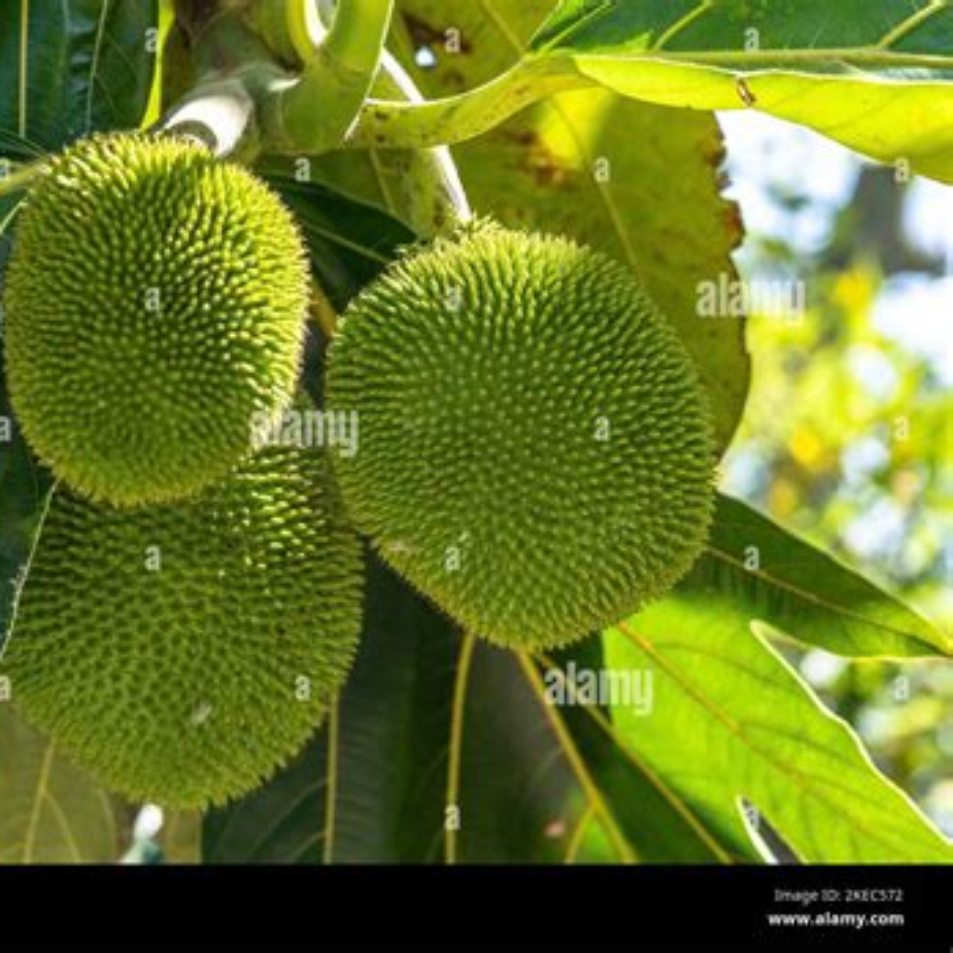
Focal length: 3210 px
d(the green breadfruit fruit at (524, 436), the spot at (36, 291)) - 6.6 in
lens-to-green breadfruit fruit at (524, 436) distance - 42.0 in
lens-to-spot at (338, 516) distance - 44.2 in
the spot at (499, 540) z-depth - 41.7 in
the spot at (36, 291) distance from lens - 41.0 in
estimated depth of the spot at (565, 50) - 41.6 in
